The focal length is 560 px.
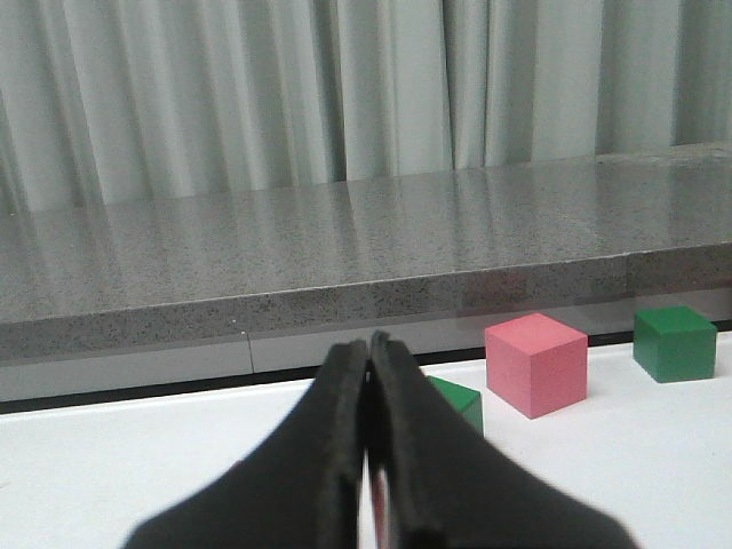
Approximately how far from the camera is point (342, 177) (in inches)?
40.03

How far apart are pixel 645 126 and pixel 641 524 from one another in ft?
2.653

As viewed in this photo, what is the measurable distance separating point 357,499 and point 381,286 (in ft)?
1.500

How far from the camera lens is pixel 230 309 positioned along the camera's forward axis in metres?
0.537

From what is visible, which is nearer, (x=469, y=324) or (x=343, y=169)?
(x=469, y=324)

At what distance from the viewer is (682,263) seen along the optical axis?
541 millimetres

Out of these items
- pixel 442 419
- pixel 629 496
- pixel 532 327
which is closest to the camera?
pixel 442 419

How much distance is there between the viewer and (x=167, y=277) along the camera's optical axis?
1.990 ft

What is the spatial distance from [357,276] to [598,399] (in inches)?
9.54

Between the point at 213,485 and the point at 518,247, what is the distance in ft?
1.790

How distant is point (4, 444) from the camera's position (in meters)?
0.510

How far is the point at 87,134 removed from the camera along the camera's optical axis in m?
0.998

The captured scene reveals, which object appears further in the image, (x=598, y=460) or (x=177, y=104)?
(x=177, y=104)

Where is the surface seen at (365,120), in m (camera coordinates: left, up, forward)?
(0.003, 0.225, 0.980)

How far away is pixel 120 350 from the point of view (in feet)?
1.775

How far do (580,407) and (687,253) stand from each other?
0.189 metres

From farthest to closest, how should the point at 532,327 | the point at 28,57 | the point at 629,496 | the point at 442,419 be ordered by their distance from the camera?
the point at 28,57 > the point at 532,327 > the point at 629,496 > the point at 442,419

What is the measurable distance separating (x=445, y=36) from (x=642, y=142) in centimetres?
39.3

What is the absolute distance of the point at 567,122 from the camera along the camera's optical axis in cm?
98.3

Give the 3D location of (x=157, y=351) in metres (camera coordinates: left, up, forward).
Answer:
(0.203, -0.099, 0.545)

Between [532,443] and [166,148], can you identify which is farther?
[166,148]

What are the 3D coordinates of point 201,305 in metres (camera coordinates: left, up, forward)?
(0.157, -0.054, 0.534)

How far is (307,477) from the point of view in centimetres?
6.7
